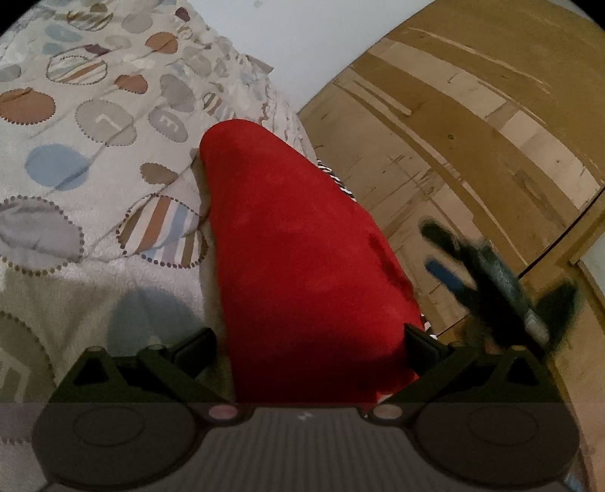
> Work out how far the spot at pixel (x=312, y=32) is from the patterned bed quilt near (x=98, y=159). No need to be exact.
141 centimeters
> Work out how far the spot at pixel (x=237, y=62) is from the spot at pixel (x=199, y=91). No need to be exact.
25 centimeters
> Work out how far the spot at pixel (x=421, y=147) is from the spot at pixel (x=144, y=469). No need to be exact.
104 centimeters
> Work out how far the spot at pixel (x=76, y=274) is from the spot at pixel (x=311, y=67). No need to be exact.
152 centimeters
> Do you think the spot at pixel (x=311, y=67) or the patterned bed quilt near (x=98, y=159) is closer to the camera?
The patterned bed quilt near (x=98, y=159)
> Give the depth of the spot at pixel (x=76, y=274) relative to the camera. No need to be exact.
11 centimeters
